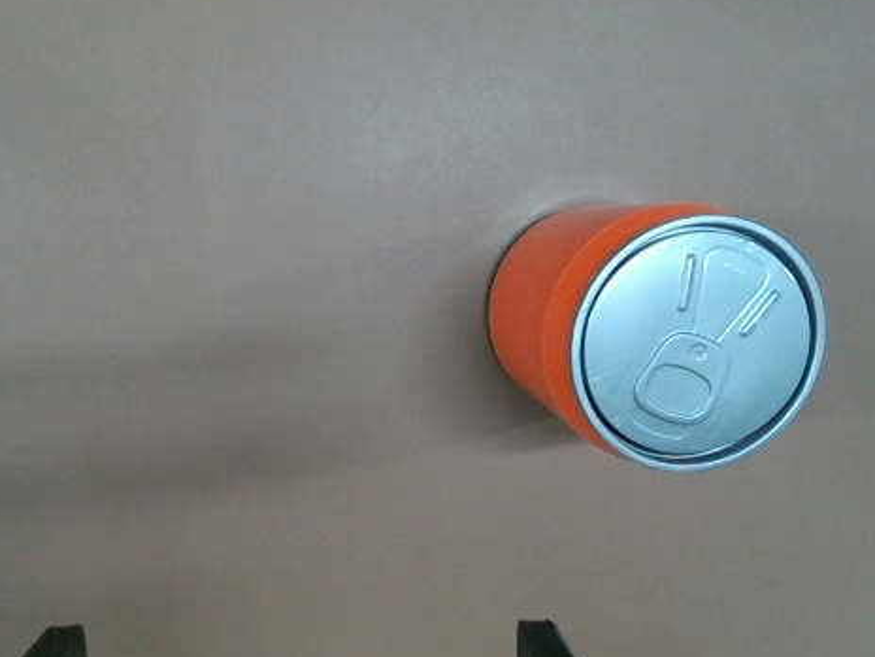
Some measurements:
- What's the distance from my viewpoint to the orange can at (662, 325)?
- 459 millimetres.
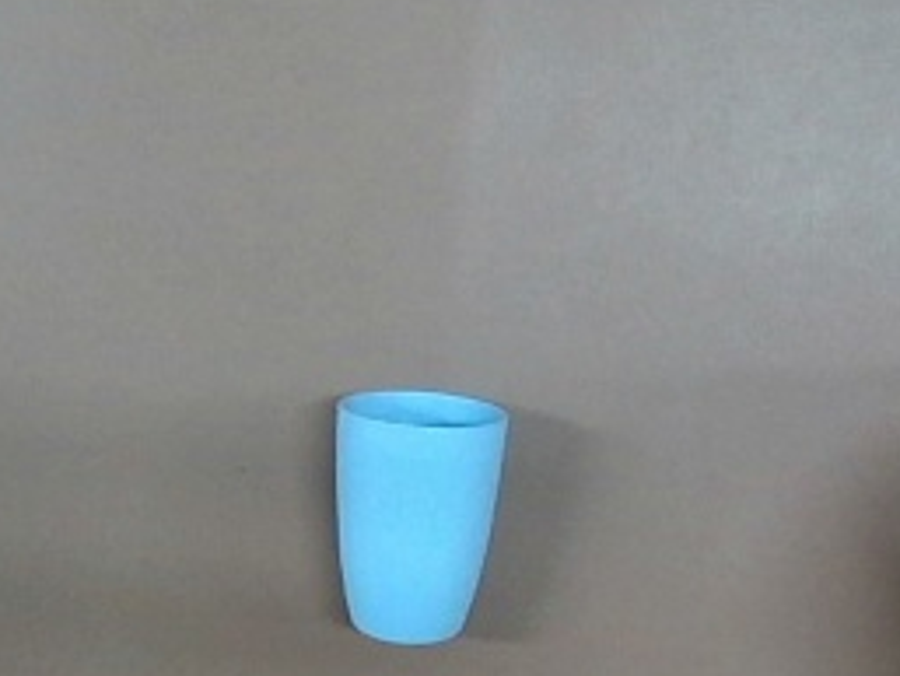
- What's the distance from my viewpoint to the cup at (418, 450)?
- 589 millimetres.
